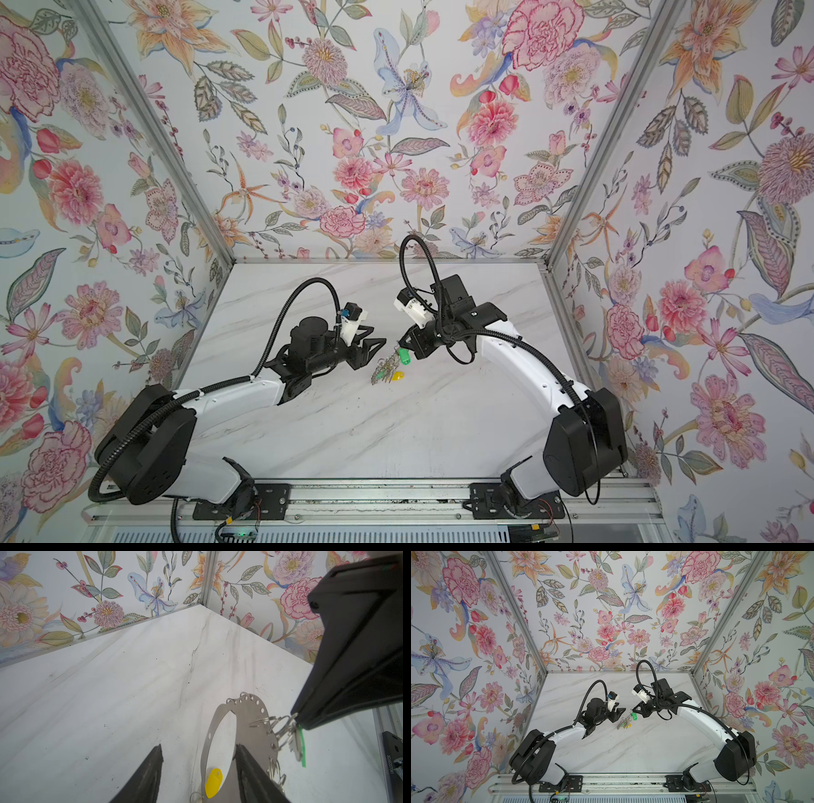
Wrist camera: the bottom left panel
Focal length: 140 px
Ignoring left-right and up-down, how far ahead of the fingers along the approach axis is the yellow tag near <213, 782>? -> 64 mm.
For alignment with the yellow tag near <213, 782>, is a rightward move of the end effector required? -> Yes.
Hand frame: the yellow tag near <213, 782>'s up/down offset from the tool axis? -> Down 153 mm.
